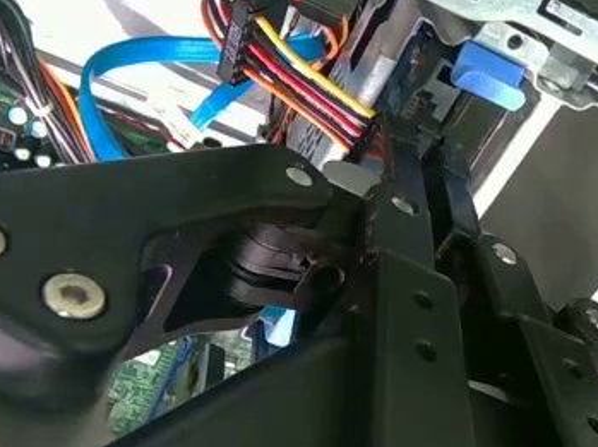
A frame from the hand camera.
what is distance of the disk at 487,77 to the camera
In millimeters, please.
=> 146
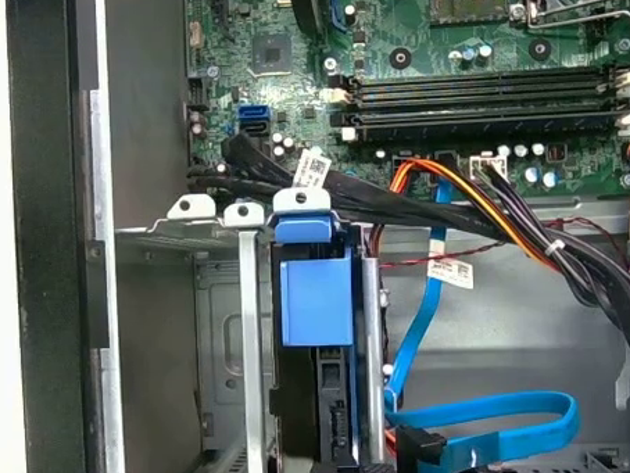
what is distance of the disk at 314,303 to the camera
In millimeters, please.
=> 167
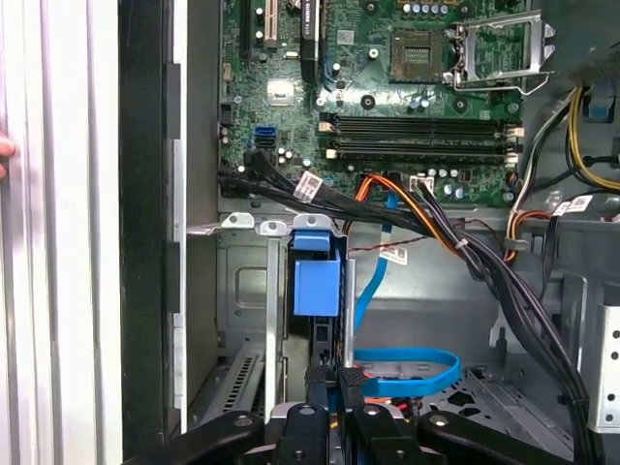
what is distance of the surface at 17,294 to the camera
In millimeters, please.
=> 346
